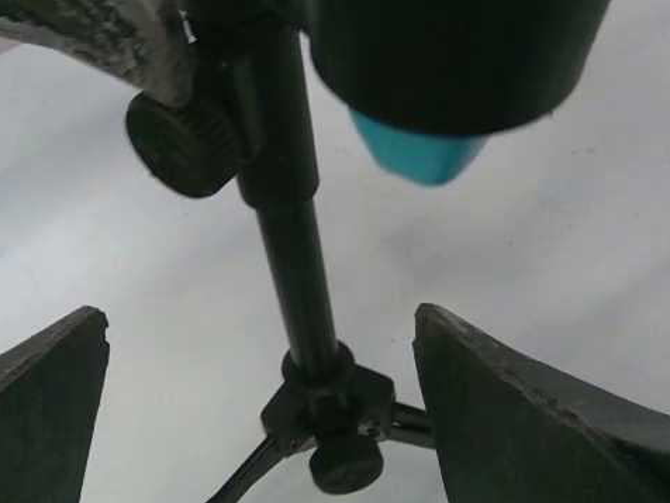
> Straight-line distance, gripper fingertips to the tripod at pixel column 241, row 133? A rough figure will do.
About 6 cm straight-line.
